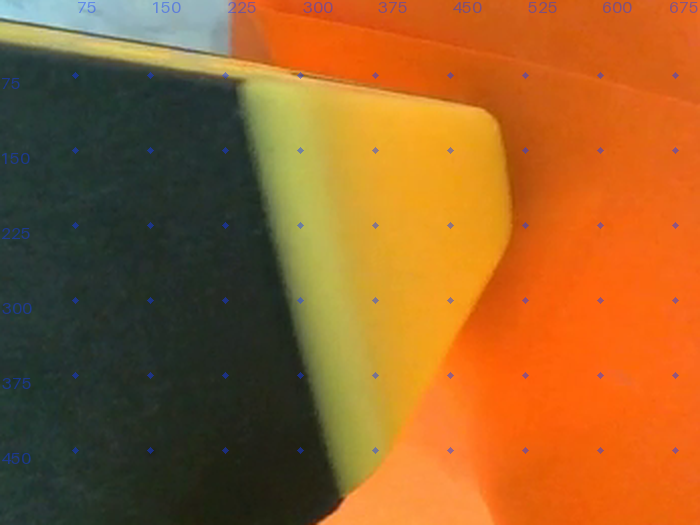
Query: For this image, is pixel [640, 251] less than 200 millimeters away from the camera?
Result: yep
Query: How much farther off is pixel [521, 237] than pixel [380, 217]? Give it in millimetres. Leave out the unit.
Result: 30
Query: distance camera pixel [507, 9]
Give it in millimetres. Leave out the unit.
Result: 91
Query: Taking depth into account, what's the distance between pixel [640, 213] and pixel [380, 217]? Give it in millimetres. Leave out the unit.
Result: 36
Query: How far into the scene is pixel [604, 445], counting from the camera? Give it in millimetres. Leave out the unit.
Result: 96
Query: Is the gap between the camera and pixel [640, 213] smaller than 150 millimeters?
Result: yep
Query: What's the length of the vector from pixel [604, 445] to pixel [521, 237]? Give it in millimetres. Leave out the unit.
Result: 28
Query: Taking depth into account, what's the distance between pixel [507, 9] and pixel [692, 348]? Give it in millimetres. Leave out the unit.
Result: 43
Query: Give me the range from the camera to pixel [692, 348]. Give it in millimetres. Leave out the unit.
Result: 87
